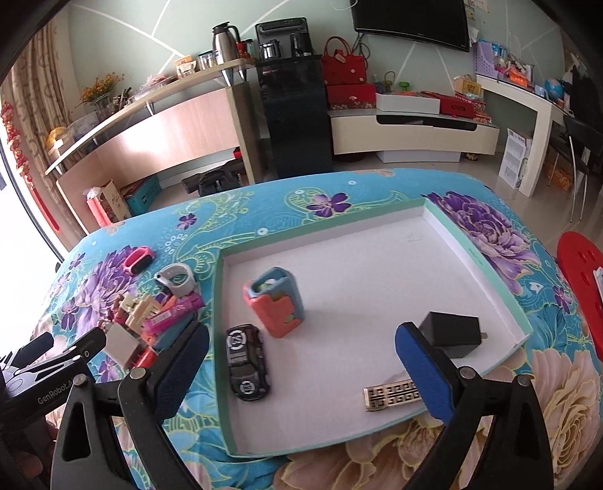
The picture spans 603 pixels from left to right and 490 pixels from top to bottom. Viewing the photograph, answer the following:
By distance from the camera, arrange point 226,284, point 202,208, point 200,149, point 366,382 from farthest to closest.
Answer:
1. point 200,149
2. point 202,208
3. point 226,284
4. point 366,382

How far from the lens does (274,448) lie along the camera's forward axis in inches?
5.23

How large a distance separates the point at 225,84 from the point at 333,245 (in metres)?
1.50

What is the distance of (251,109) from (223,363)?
1354 mm

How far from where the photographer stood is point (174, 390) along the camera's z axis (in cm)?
6.6

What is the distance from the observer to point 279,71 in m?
0.89

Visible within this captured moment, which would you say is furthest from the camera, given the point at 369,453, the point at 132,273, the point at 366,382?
the point at 132,273

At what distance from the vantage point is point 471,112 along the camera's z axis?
1.11 m

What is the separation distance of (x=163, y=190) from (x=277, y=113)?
3.658 feet

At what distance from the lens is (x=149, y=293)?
0.28 meters

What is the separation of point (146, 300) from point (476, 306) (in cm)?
37.6

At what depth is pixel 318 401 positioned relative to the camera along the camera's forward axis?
160 millimetres

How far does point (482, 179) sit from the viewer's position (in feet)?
3.85

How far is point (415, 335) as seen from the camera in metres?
0.09

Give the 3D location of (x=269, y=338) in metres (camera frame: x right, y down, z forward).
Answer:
(-0.031, 0.090, 0.210)

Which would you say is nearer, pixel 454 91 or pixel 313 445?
pixel 313 445

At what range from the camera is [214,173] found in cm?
101.8

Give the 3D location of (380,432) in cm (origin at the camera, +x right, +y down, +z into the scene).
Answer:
(6.3, 14.7, 13.2)

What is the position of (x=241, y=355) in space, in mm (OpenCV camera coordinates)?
(-50, 91, 173)

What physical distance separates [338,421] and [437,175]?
0.43m

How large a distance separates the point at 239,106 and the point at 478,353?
1.06m

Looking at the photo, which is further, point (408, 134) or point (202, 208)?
point (408, 134)

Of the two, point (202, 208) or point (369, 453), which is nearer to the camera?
point (369, 453)
